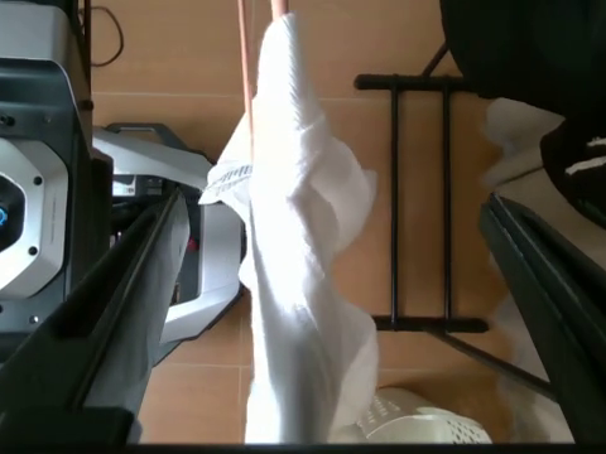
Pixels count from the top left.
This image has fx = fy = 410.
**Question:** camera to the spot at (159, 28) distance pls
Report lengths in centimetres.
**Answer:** about 118.0 cm

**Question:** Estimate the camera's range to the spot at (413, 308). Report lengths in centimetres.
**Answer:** about 118.1 cm

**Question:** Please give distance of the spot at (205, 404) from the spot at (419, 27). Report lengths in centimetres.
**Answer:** about 129.0 cm

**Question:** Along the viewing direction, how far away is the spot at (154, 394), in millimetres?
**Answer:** about 1141 mm

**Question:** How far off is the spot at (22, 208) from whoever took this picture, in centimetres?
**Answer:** about 36.2 cm

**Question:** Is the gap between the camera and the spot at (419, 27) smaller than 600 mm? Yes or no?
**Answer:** no

